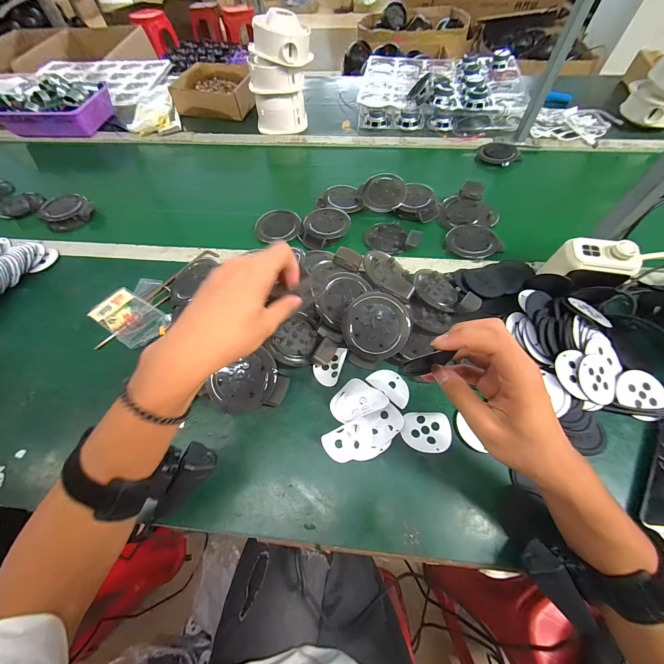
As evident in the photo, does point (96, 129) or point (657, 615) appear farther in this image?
point (96, 129)

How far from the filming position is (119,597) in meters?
0.704

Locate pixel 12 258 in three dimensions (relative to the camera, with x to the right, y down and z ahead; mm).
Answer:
(-560, -128, 497)

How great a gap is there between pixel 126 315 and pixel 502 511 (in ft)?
1.917

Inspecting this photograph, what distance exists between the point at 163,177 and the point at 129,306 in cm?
61.7

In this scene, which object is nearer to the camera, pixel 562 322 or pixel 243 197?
pixel 562 322

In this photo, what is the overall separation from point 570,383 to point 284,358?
36.9cm

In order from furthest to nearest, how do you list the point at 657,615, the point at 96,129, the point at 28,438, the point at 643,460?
1. the point at 96,129
2. the point at 28,438
3. the point at 643,460
4. the point at 657,615

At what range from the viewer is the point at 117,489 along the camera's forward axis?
8.71 inches

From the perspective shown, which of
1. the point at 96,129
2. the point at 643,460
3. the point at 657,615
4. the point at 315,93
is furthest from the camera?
the point at 315,93

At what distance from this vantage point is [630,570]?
0.727 ft

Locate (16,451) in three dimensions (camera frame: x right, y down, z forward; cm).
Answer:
(-39.3, 14.9, 35.4)

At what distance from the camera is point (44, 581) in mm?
215

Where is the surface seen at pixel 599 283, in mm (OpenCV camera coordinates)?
(378, -68, 402)

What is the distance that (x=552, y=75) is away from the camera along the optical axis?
23.02 inches

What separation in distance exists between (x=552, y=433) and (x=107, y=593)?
0.982 m

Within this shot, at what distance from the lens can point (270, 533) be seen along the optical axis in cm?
30.4

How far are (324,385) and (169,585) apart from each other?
960 mm

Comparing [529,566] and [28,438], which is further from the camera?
[28,438]

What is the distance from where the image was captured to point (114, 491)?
0.220 m

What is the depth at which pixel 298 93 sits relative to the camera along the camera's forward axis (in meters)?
0.726

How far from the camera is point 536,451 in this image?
22.4 cm

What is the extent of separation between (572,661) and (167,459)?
2.200ft
